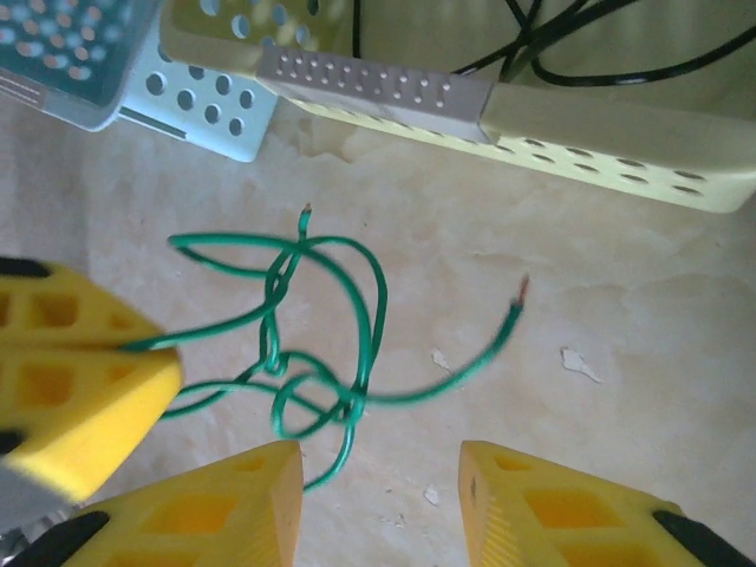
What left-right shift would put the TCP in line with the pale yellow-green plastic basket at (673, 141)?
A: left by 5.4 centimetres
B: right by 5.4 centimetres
B

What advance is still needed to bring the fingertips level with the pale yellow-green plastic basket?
2.0 centimetres

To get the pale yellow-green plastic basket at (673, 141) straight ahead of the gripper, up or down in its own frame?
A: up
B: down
A

